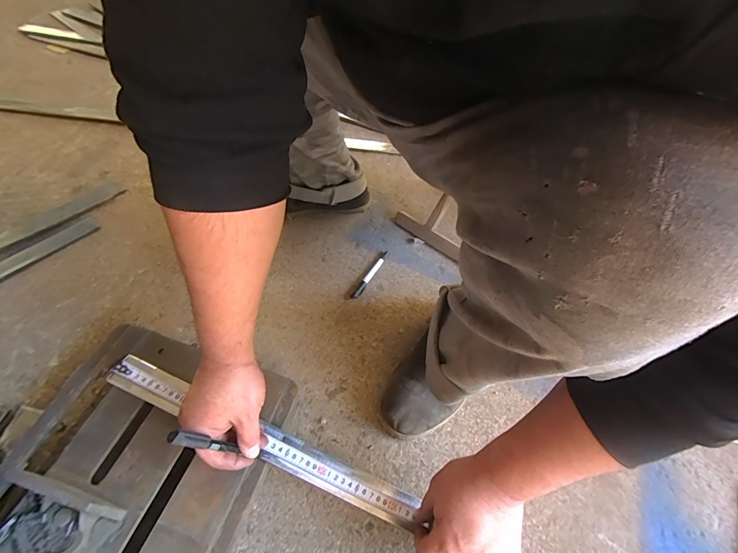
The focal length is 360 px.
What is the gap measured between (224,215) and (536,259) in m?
0.24

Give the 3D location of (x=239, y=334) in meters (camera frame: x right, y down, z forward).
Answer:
(-0.131, 0.059, 0.365)

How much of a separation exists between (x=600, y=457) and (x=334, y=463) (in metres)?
0.30

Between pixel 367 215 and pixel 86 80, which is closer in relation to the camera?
pixel 367 215

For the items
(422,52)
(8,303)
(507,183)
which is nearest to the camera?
(507,183)

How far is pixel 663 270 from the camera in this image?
6.07 inches

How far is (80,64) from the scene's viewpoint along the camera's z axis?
3.551ft

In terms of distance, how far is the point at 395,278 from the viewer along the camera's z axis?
2.322 feet

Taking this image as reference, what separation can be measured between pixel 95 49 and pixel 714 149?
1572 millimetres

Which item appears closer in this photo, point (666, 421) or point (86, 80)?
point (666, 421)

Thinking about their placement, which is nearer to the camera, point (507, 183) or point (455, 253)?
point (507, 183)

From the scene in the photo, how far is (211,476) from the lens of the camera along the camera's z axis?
0.44 m

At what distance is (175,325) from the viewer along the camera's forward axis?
618mm

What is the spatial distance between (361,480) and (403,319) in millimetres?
278

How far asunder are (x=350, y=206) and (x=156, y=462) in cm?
57.2

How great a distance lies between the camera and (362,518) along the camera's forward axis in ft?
1.56

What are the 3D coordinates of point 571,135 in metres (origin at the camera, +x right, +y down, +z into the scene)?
(0.104, -0.072, 0.184)

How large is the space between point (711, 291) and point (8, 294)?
0.90 m

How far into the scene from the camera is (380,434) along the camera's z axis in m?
0.54

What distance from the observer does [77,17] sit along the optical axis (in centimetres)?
128.5

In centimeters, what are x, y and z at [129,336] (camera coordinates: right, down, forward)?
(-36.0, 9.0, 53.9)

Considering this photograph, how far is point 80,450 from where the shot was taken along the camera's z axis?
17.58 inches

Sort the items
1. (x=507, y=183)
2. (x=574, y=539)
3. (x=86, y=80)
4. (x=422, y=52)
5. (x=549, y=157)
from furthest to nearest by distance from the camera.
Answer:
1. (x=86, y=80)
2. (x=574, y=539)
3. (x=422, y=52)
4. (x=507, y=183)
5. (x=549, y=157)
